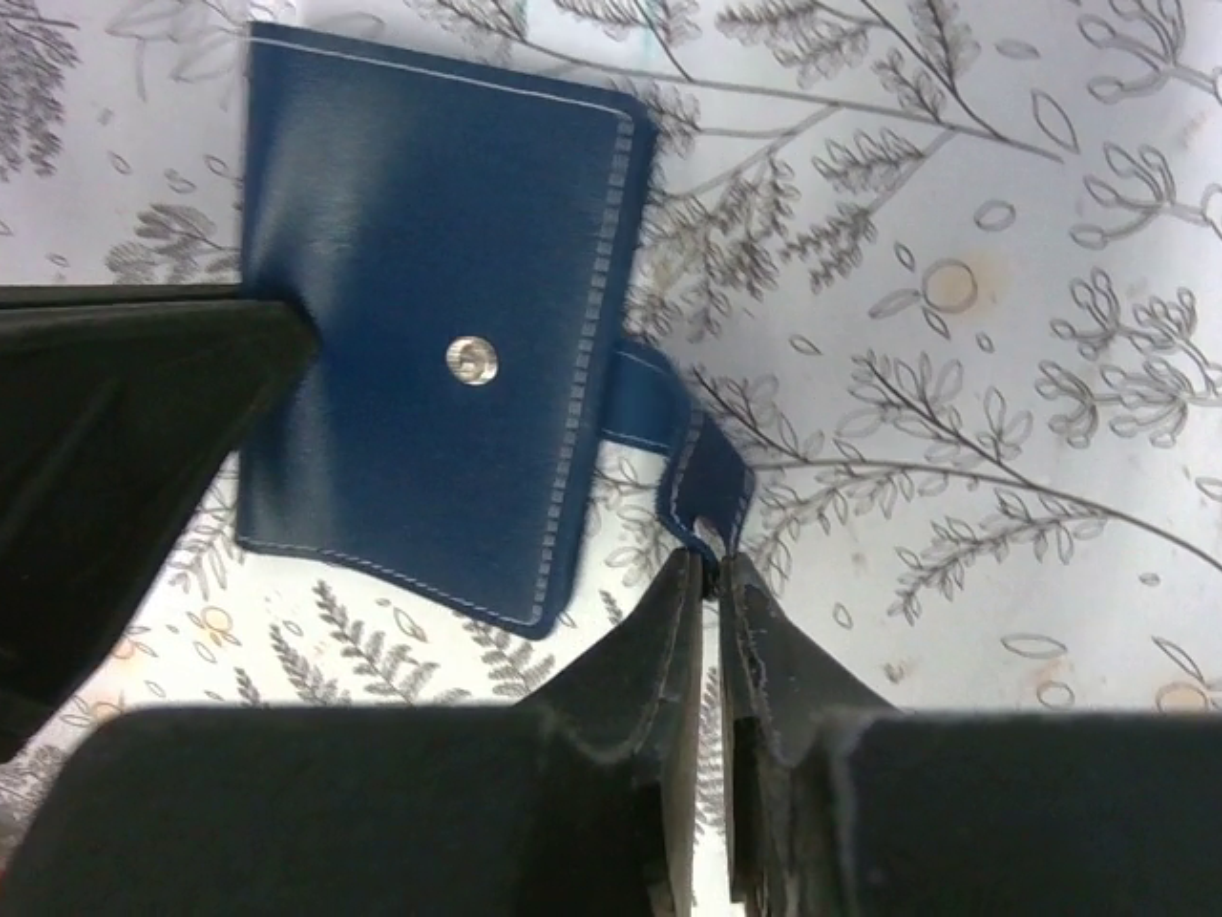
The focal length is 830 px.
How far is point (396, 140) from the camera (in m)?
0.15
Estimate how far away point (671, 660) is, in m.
0.09
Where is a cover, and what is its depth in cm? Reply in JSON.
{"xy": [434, 344], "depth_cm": 15.9}
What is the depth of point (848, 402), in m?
0.15
